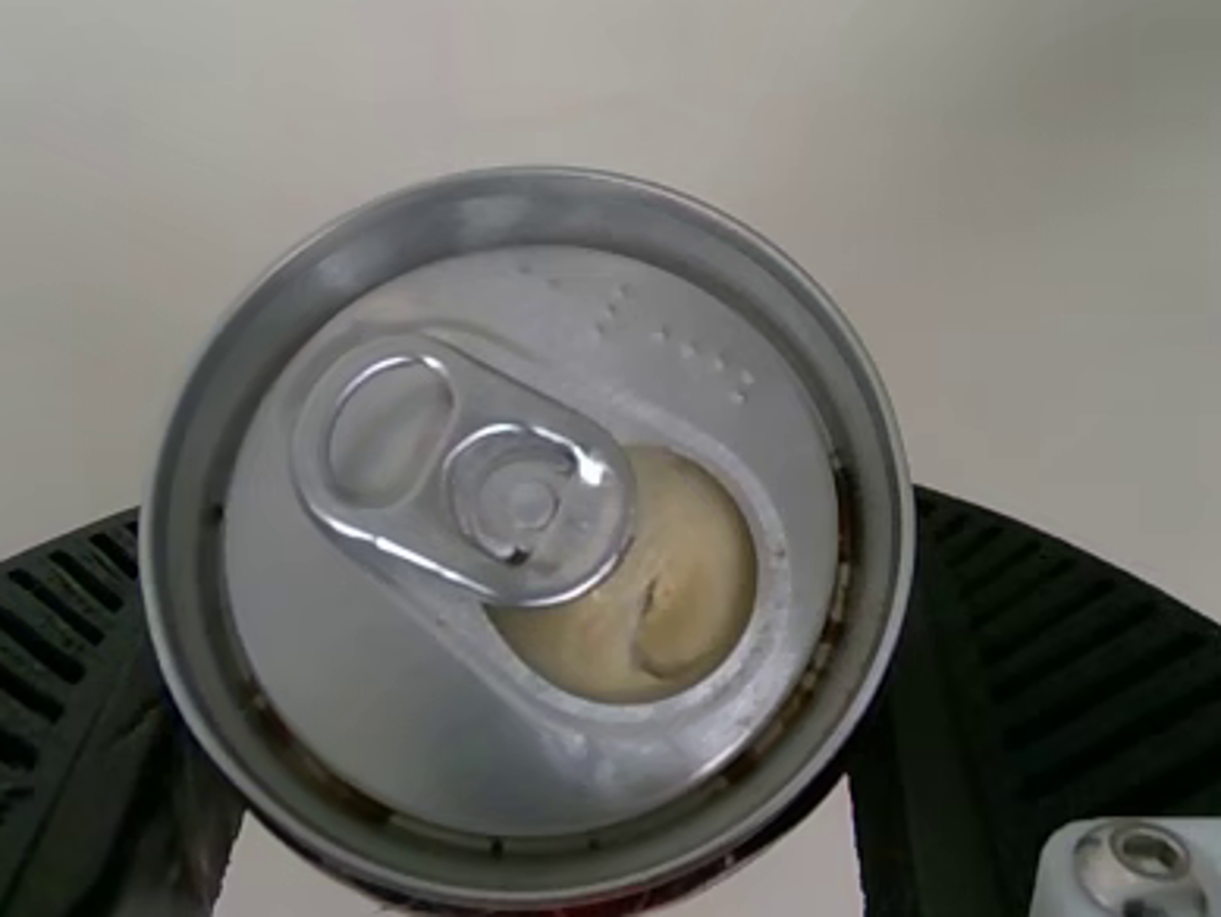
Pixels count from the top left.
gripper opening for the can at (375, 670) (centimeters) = 6
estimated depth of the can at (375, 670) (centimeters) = 10
